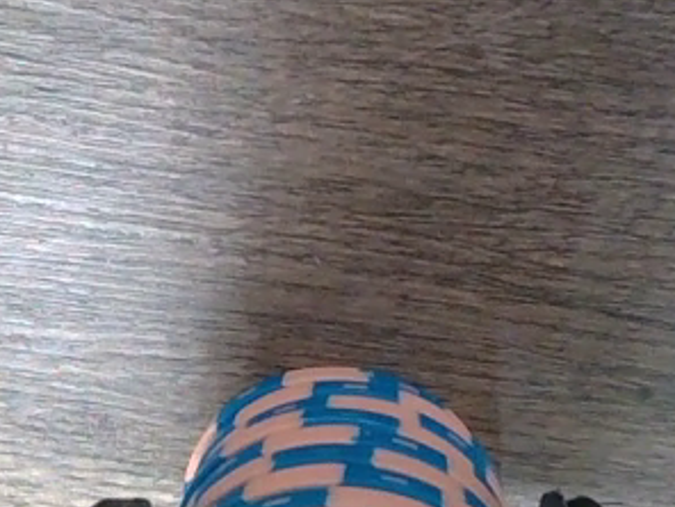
### Tell me the distance from the viewpoint to pixel x=600, y=227.
a: 10.1 cm
b: 1.0 cm
c: 2.1 cm
d: 4.6 cm
a

### If you measured straight from pixel x=290, y=42 to pixel x=106, y=366 with a ruler, what would you get?
a: 4.7 cm
b: 9.7 cm
a

### Compute the depth of pixel x=582, y=28 in camera coordinates.
a: 24.9 cm
b: 15.2 cm
c: 5.7 cm
d: 9.3 cm
d

